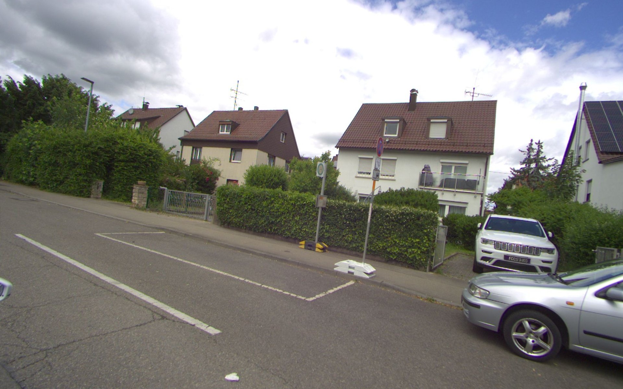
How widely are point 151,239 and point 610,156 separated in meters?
23.9

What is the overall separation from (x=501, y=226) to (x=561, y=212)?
2.63 metres

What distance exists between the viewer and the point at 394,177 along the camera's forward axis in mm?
23728

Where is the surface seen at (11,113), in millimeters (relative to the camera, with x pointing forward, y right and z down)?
(21737, -20491, -5889)

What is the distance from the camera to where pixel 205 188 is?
89.3ft

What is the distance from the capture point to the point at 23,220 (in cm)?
863

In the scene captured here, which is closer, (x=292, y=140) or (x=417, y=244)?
(x=417, y=244)

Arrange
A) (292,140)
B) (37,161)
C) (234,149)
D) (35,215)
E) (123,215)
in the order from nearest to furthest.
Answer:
(35,215), (123,215), (37,161), (234,149), (292,140)

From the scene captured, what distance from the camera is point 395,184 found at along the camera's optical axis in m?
23.6

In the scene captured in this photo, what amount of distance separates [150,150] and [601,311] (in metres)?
20.4

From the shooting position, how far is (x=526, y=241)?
8364 millimetres

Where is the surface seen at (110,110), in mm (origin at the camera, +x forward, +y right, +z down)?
(26636, -16845, -7458)

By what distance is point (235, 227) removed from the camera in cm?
1172

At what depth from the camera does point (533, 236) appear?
8938 mm

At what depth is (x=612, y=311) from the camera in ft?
11.5

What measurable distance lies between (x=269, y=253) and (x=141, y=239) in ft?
10.8

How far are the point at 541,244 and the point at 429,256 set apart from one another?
2.82 metres

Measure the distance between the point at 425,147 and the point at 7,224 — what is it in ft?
71.7

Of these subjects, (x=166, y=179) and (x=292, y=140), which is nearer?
(x=166, y=179)

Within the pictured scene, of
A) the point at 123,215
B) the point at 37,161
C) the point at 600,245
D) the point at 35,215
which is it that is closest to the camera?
the point at 600,245

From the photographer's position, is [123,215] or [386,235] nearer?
[386,235]

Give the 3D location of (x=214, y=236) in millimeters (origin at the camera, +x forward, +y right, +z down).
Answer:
(9776, -3010, 969)

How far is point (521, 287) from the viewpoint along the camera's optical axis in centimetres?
396
